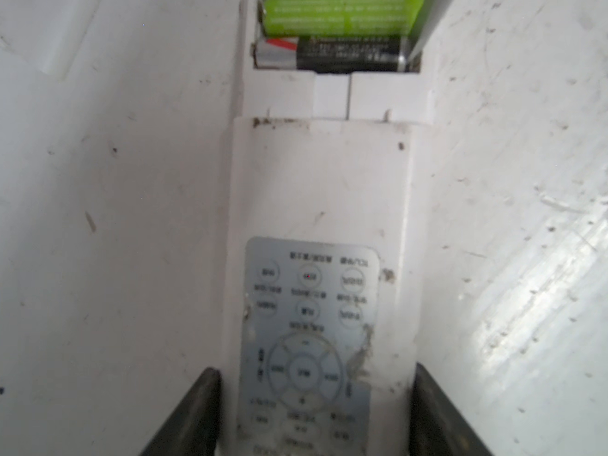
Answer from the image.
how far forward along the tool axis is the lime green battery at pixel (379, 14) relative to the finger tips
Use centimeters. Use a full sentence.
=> Depth-wise, along the approach, the lime green battery at pixel (379, 14) lies in front of the fingers by 3.0 cm.
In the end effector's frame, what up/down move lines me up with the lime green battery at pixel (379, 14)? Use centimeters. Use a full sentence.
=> In gripper coordinates, the vertical correction needed to align with the lime green battery at pixel (379, 14) is 9.2 cm up.
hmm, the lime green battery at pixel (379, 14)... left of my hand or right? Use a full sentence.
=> The lime green battery at pixel (379, 14) lies to the gripper's right.
